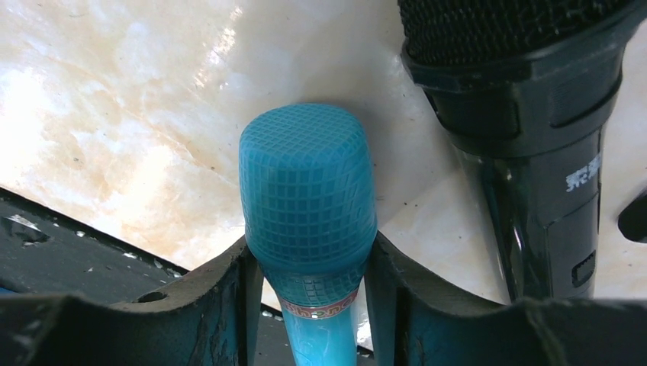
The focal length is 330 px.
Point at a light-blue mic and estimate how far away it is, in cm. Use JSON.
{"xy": [308, 183], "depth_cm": 8.9}
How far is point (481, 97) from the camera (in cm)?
6.9
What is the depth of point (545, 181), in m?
0.08
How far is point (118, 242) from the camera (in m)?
0.15
